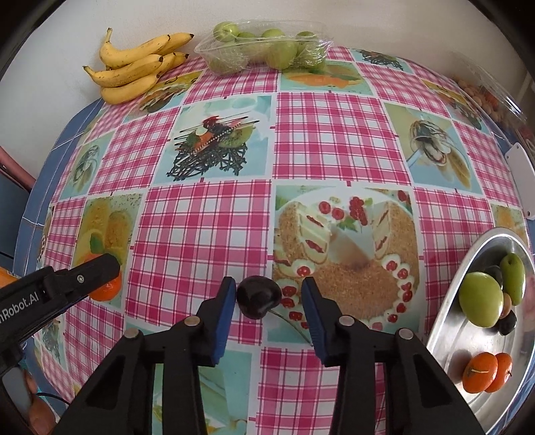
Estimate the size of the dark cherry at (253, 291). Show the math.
Real span ~ 2.4 cm
Edge pixels: (243, 279), (269, 310)
Span in the image = sqrt((269 - 243)**2 + (310 - 279)**2) = 40 px
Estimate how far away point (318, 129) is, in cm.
17.0
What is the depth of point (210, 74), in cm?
24.0
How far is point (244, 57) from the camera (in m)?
0.193
